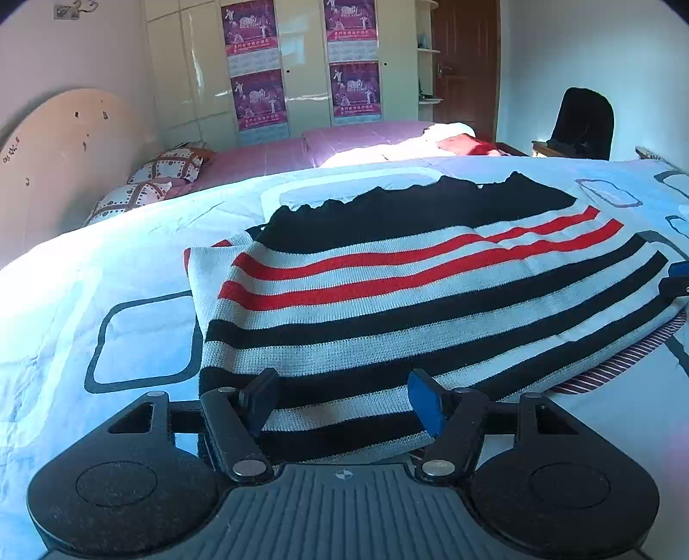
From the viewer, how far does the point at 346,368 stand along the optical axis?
0.573 feet

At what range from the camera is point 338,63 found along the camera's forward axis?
2.010 meters

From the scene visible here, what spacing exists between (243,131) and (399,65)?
4.472ft

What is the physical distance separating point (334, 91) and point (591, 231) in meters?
2.461

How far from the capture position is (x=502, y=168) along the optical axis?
441 millimetres

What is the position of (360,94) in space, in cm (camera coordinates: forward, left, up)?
(222.5, -11.7, 162.6)

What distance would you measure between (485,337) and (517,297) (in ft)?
0.161

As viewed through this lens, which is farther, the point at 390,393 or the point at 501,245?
the point at 501,245

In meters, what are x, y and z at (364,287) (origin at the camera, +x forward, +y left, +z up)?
(0.224, -0.013, 0.008)

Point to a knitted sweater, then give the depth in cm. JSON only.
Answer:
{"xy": [409, 293], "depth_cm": 21.6}

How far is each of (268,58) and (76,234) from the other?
7.233ft

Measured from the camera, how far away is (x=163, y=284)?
0.273 meters

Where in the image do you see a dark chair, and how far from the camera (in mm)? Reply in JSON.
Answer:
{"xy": [586, 125], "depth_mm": 1826}

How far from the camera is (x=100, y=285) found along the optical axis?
0.917 feet

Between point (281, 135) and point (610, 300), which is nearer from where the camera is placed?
point (610, 300)

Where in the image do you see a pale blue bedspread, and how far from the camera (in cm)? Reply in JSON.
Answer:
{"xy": [129, 302], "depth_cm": 25.5}

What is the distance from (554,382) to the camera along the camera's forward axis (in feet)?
0.539

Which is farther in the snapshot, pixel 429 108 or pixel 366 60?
pixel 429 108

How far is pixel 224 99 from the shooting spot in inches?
77.61

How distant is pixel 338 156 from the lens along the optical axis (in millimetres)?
1259
